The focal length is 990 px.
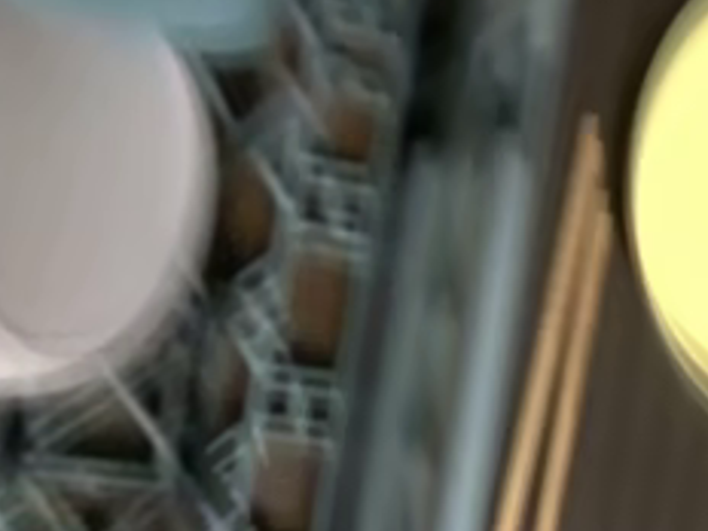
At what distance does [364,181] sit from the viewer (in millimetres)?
327

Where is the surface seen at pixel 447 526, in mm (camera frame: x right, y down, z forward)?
(23, 65, 245)

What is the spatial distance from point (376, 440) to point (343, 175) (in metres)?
0.090

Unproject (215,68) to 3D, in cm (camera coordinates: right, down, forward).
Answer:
(-4.3, -6.2, 31.7)

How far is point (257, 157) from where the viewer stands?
0.321 m

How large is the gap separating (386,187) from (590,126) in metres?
0.092

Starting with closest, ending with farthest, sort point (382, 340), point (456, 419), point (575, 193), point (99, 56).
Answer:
point (99, 56), point (456, 419), point (382, 340), point (575, 193)

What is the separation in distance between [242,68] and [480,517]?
6.31 inches

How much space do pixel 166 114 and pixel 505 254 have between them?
0.090m

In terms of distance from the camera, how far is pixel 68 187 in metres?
0.222

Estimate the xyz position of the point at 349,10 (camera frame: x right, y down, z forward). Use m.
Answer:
(-0.001, -0.083, 0.326)

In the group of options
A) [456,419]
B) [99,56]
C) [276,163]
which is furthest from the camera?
[276,163]

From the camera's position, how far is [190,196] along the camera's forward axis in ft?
0.851

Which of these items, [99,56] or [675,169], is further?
[675,169]

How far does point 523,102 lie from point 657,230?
5.58 inches

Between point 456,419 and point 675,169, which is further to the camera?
point 675,169

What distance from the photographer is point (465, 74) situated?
0.281m

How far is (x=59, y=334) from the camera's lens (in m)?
0.225

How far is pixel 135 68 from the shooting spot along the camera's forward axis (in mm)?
231

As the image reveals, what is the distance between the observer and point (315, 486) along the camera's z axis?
0.328 metres

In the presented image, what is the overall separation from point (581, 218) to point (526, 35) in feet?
0.409

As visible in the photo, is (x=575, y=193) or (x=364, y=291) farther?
(x=575, y=193)

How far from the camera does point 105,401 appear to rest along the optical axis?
30.2cm
